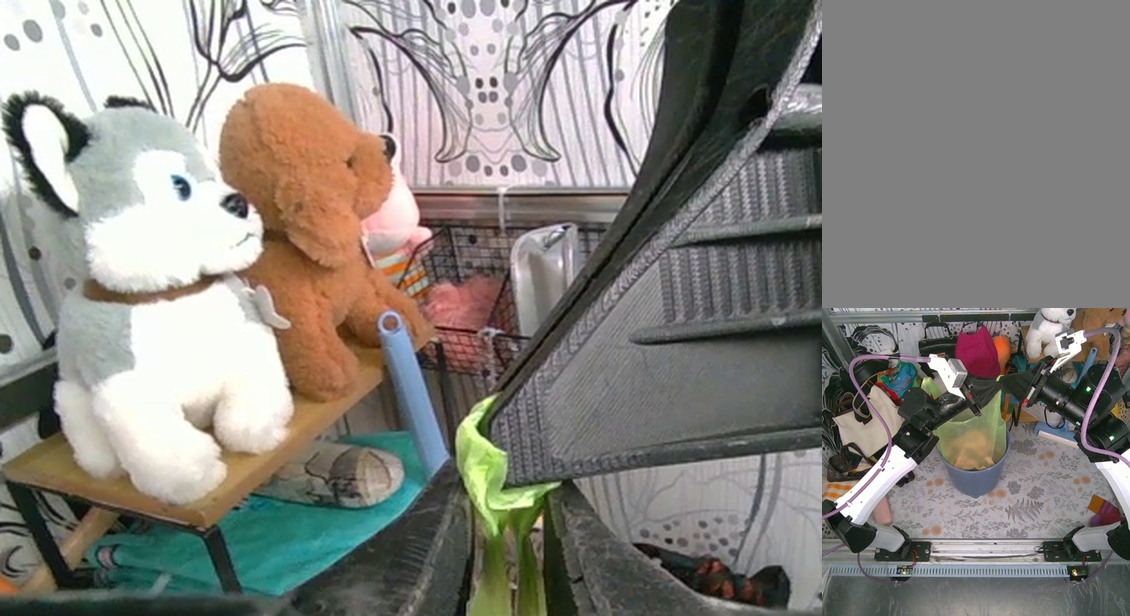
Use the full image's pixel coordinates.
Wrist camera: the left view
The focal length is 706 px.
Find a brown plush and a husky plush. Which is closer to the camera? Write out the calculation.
Brown plush: pixel (307, 213), depth ≈ 48.3 cm
Husky plush: pixel (163, 305), depth ≈ 42.5 cm
Comparison: 42.5 < 48.3
Closer to the camera: husky plush
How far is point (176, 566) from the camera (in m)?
0.535
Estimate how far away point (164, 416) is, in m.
0.438
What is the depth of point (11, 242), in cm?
52.5
